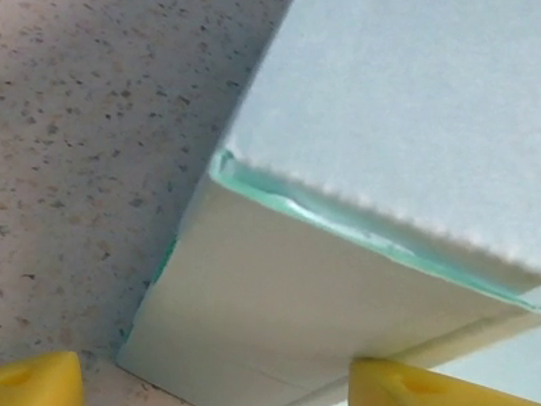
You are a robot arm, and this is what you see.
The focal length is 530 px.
Q1. What's the range from the camera to the spot at x=322, y=31? Use a full sentence.
A1. Judging by eye, the spot at x=322, y=31 is 74 mm from the camera.

Q2. Tell me the distance from the camera to the spot at x=498, y=325. Use a full sentence.
A2. The distance between the lens and the spot at x=498, y=325 is 72 mm.

Q3. How far apart, point to point, are the spot at x=322, y=31 and the spot at x=138, y=387? Use a full sentence.
A3. The Euclidean distance from the spot at x=322, y=31 to the spot at x=138, y=387 measures 106 mm.

Q4. What is the depth value of the spot at x=44, y=323? Use a full sentence.
A4. Looking through the camera, the spot at x=44, y=323 is about 135 mm away.

Q5. Work out how far the spot at x=338, y=21 is from the camera's viewpoint. Use a full sentence.
A5. The estimated depth of the spot at x=338, y=21 from the camera is 76 mm.

Q6. Which would the camera see as farther away: the spot at x=370, y=188 or the spot at x=138, y=387? Use a full sentence.
A6. Of the spot at x=370, y=188 and the spot at x=138, y=387, the one farther from the camera is the spot at x=138, y=387.

Q7. What is the depth value of the spot at x=475, y=376? Use a full sentence.
A7. Seen from the camera, the spot at x=475, y=376 lies at a depth of 188 mm.

